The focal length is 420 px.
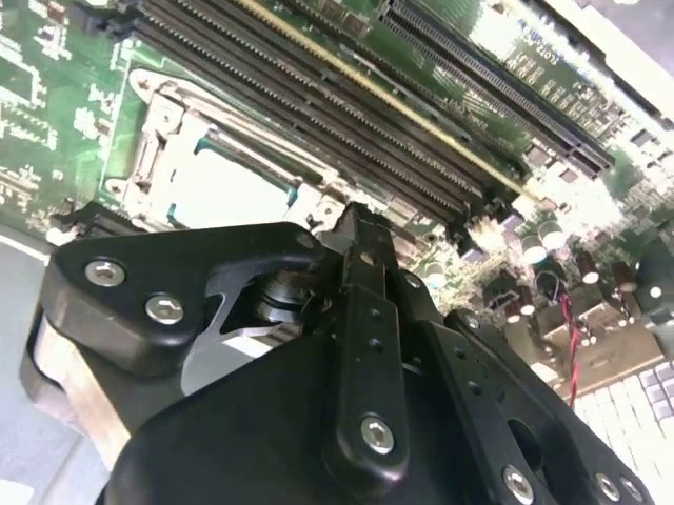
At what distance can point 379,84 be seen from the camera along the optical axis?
135 millimetres

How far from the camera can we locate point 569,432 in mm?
85

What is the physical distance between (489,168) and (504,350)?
67mm

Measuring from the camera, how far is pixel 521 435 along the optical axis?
0.090m

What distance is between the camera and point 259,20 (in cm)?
12.7

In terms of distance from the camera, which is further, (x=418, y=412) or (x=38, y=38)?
(x=38, y=38)

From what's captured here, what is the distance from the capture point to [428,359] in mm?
90

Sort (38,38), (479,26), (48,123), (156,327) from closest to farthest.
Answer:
(156,327)
(479,26)
(38,38)
(48,123)

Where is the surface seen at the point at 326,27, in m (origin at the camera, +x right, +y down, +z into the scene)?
(-0.002, -0.069, 0.128)

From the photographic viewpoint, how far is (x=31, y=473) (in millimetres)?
162

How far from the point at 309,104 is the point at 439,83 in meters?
0.044

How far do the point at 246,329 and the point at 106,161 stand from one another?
119 mm

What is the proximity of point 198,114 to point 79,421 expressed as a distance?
11.0 centimetres

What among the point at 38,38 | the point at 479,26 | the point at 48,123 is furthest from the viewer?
the point at 48,123

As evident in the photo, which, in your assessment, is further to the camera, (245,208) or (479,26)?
(245,208)

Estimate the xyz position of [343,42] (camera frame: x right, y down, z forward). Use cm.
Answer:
(0.3, -6.5, 13.0)

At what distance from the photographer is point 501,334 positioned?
206 mm

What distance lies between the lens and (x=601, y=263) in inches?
6.74

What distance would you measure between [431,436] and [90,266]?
66 mm

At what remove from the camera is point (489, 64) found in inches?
4.75

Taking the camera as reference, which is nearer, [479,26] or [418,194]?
[479,26]

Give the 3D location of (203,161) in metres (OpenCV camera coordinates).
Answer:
(-0.050, -0.034, 0.159)

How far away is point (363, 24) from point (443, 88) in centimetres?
3.2
